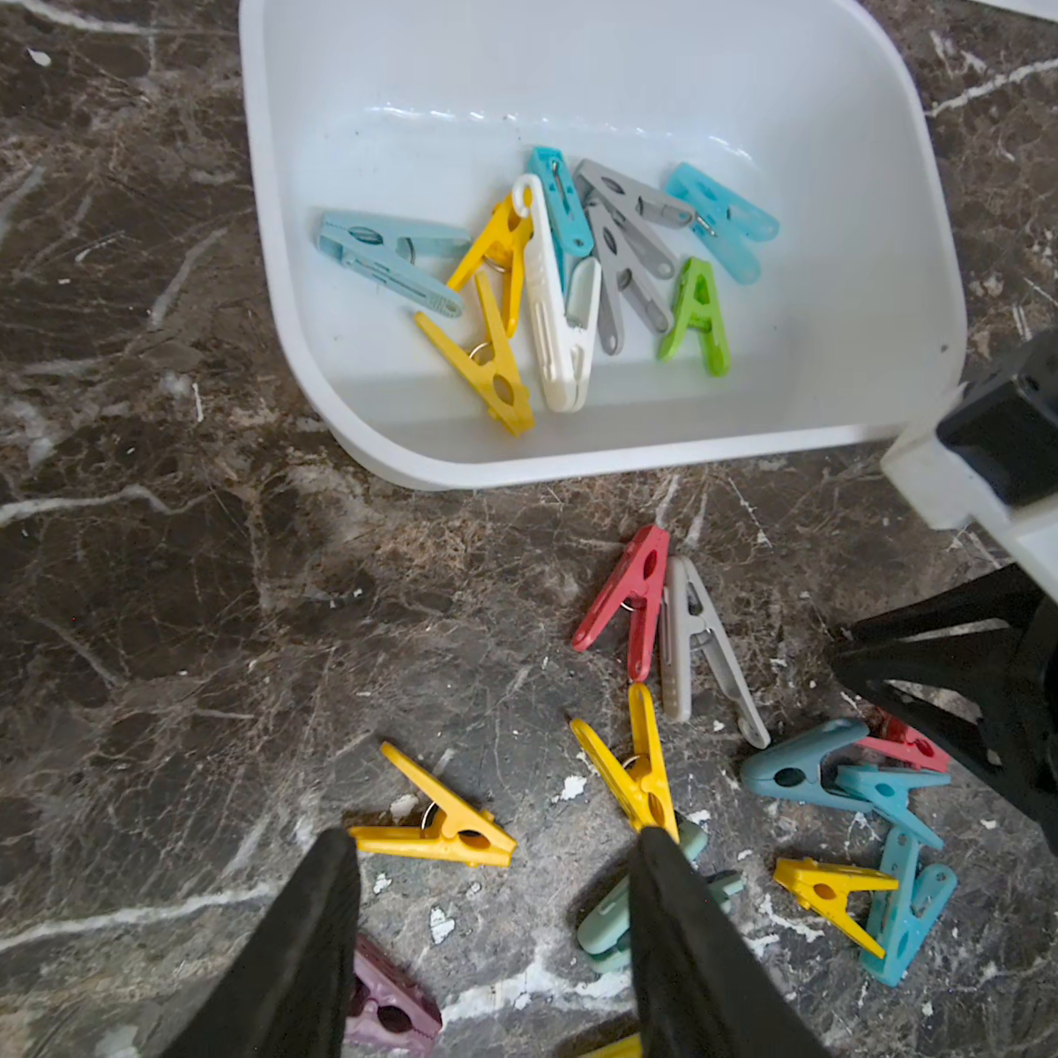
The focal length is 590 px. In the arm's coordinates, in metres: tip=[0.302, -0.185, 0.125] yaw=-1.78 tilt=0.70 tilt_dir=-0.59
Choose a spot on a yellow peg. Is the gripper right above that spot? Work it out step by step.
Yellow peg: at (440, 821)
Going straight down, the gripper lands at: (395, 751)
Offset right in the image ≈ 0.016 m
Offset up in the image ≈ -0.021 m
Image right, in the arm's axes = (cos(yaw), sin(yaw)) = (cos(-1.78), sin(-1.78)) = (-0.208, -0.978)
Image up, in the arm's axes = (-sin(yaw), cos(yaw)) = (0.978, -0.208)
Move = offset right · image right + offset up · image up = 0.016 · (-0.208, -0.978) + (-0.021) · (0.978, -0.208) = (-0.024, -0.011) m
Goal = tip + move = (0.302, -0.185) + (-0.024, -0.011) = (0.278, -0.196) m
Length of the move = √((-0.024)² + (-0.011)²) = 0.026 m
Lined up (within 0.02 m)? 0.026 ≥ 0.02, so no
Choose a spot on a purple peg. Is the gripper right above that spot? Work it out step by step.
Purple peg: at (390, 1003)
Going straight down, the gripper lands at: (395, 751)
Offset right in the image ≈ 0.001 m
Offset up in the image ≈ -0.070 m
Image right, in the arm's axes = (cos(yaw), sin(yaw)) = (cos(-1.78), sin(-1.78)) = (-0.208, -0.978)
Image up, in the arm's axes = (-sin(yaw), cos(yaw)) = (0.978, -0.208)
Move = offset right · image right + offset up · image up = 0.001 · (-0.208, -0.978) + (-0.070) · (0.978, -0.208) = (-0.069, 0.014) m
Goal = tip + move = (0.302, -0.185) + (-0.069, 0.014) = (0.233, -0.171) m
Length of the move = √((-0.069)² + 0.014²) = 0.070 m
Lined up (within 0.02 m)? 0.070 ≥ 0.02, so no
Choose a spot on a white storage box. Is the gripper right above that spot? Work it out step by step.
White storage box: at (262, 183)
Going straight down, the gripper lands at: (395, 751)
Offset right in the image ≈ -0.046 m
Offset up in the image ≈ 0.139 m
Image right, in the arm's axes = (cos(yaw), sin(yaw)) = (cos(-1.78), sin(-1.78)) = (-0.208, -0.978)
Image up, in the arm's axes = (-sin(yaw), cos(yaw)) = (0.978, -0.208)
Move = offset right · image right + offset up · image up = -0.046 · (-0.208, -0.978) + 0.139 · (0.978, -0.208) = (0.146, 0.016) m
Goal = tip + move = (0.302, -0.185) + (0.146, 0.016) = (0.448, -0.169) m
Length of the move = √(0.146² + 0.016²) = 0.147 m
Lined up (within 0.02 m)? 0.147 ≥ 0.02, so no
